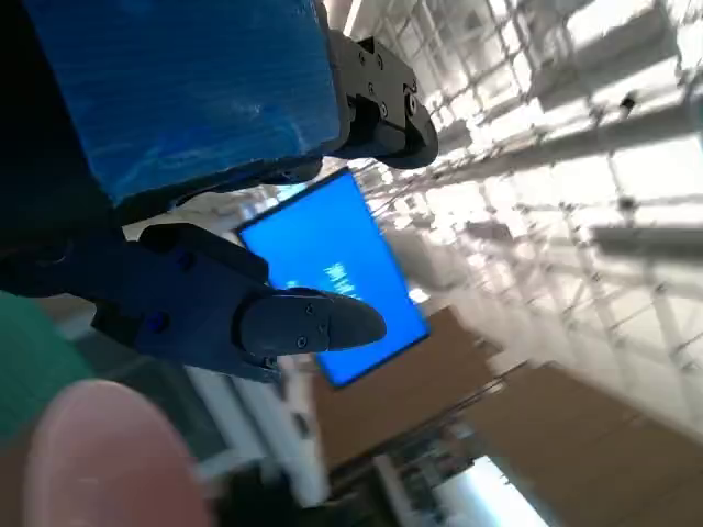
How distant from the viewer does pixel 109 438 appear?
1.054 feet

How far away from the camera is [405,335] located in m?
1.22

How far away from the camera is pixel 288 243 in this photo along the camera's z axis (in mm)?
1141

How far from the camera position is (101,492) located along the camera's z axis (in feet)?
1.04

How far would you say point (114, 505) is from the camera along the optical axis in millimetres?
329

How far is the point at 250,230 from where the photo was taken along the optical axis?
1.12 meters

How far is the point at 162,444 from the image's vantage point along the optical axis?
367 mm

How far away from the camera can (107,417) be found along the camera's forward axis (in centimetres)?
31.6
